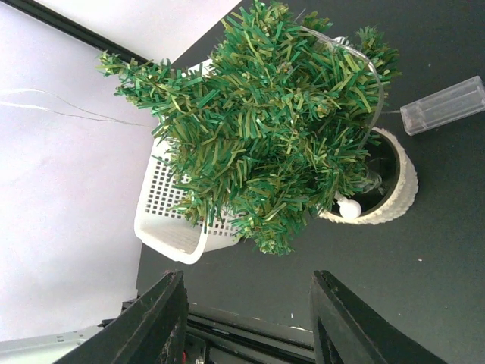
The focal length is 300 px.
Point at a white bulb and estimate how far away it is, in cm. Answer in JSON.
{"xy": [351, 210], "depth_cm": 22.1}
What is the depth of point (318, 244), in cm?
39.9
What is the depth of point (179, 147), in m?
0.185
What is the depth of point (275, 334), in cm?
42.3
